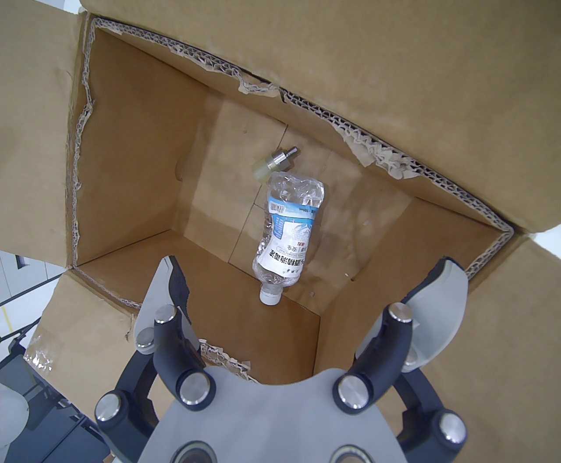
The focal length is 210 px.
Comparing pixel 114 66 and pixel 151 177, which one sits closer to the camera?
pixel 114 66

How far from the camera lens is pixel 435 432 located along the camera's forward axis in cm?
5.8

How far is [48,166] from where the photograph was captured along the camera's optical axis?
0.555 feet

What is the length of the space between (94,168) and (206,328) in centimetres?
19.2

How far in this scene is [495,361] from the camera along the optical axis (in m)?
0.110

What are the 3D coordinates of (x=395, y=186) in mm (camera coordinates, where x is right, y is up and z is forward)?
(139, 53, 248)

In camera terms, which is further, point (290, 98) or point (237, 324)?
point (237, 324)

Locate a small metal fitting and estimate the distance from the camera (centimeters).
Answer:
(274, 163), 26.4 centimeters

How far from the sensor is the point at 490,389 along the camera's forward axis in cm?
11.0

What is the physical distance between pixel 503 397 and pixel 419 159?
136 millimetres

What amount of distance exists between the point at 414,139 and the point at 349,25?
0.180 ft

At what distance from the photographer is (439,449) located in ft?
0.183

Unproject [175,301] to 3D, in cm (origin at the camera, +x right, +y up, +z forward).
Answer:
(-4.6, -3.1, 9.6)

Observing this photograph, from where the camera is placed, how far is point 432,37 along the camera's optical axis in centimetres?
6.3

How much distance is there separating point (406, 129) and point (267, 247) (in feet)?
0.631

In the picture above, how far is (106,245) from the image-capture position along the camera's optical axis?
0.250m

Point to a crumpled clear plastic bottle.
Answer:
[286,232]

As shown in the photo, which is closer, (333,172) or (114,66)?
(114,66)

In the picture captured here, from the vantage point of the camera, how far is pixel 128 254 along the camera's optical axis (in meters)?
0.271
